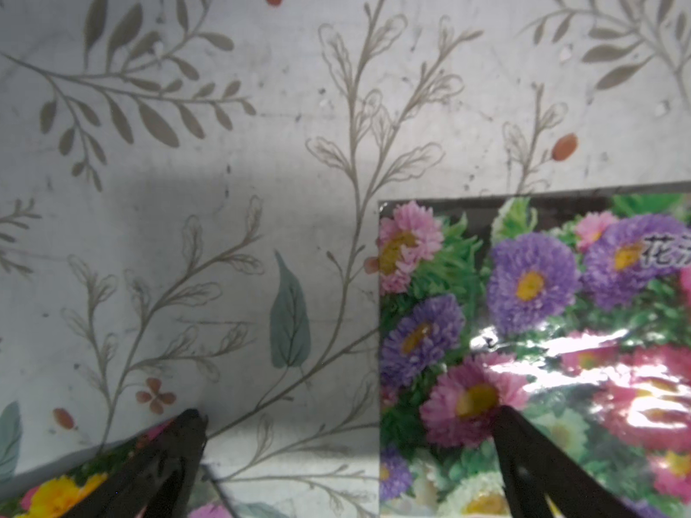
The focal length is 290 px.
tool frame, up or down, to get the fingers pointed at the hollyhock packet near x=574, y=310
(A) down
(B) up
B
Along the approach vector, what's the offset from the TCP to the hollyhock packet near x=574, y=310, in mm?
12 millimetres
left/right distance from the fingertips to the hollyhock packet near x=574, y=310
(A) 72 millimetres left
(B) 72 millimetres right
B
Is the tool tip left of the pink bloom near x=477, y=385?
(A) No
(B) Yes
B
